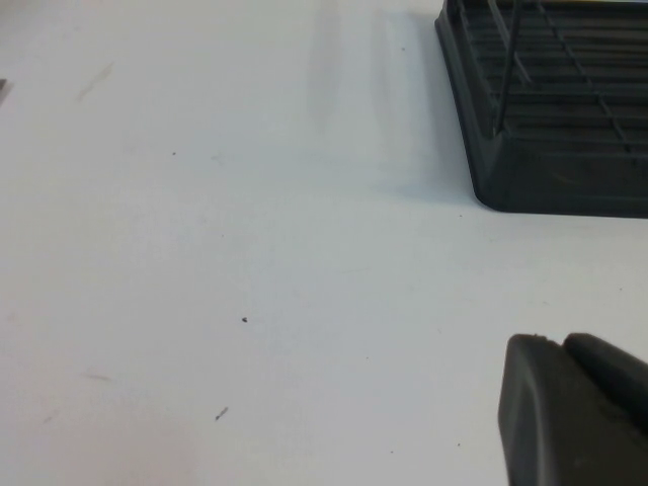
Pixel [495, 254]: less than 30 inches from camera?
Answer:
Yep.
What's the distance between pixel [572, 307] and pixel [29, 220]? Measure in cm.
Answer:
Approximately 31.8 centimetres.
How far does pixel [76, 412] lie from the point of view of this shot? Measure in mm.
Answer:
Approximately 284 millimetres.
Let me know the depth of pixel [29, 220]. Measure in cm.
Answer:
Approximately 38.2 centimetres.
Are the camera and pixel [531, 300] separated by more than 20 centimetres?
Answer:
Yep.
